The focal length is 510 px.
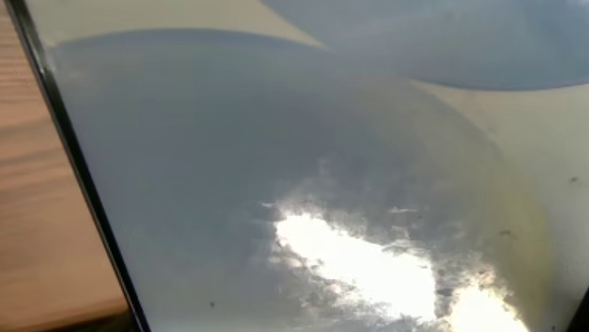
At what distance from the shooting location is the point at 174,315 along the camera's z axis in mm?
86

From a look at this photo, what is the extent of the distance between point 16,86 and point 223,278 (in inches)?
5.62

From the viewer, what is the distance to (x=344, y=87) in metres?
0.060

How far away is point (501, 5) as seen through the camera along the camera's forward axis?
2.09 inches

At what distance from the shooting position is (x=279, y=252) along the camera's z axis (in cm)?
7.7

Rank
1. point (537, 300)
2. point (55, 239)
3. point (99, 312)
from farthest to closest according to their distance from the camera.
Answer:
point (99, 312) > point (55, 239) > point (537, 300)

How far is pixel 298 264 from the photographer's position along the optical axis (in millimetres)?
78

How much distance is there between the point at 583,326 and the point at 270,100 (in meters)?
0.067

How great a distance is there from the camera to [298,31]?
57 millimetres

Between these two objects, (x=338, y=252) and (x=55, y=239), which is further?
(x=55, y=239)

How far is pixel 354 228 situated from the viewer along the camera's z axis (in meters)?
0.073

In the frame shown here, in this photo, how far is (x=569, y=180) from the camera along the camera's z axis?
0.065 meters

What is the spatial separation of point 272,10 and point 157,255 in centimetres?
4.2

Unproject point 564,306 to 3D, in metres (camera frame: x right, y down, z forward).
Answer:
(0.045, 0.023, 0.079)

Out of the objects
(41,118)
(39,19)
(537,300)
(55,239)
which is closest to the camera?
(39,19)

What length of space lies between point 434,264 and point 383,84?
1.25 inches

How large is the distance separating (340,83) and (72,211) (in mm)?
226

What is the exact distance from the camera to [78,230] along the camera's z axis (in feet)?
0.875

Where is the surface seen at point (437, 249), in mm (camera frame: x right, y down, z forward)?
(22, 12, 74)

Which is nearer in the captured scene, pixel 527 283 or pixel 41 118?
pixel 527 283

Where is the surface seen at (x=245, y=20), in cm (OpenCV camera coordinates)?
(-0.5, -1.6, 5.6)

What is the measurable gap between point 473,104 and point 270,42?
0.026 metres

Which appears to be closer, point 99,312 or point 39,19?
point 39,19
